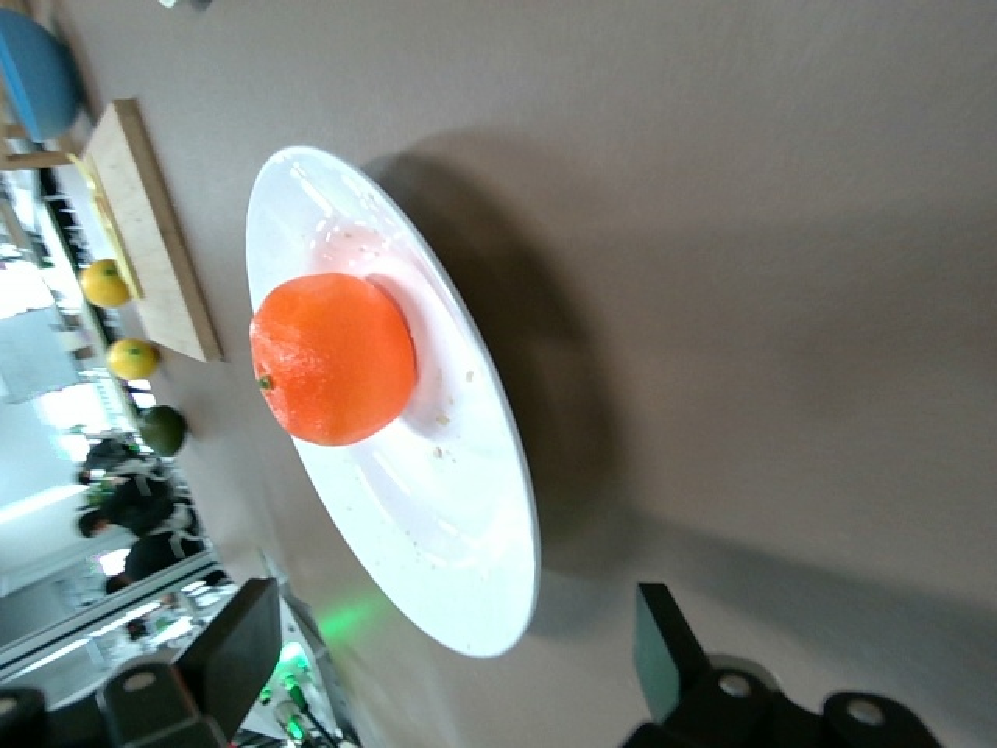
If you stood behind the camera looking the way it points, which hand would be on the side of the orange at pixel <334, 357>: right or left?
left
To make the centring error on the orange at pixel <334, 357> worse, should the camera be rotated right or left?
right
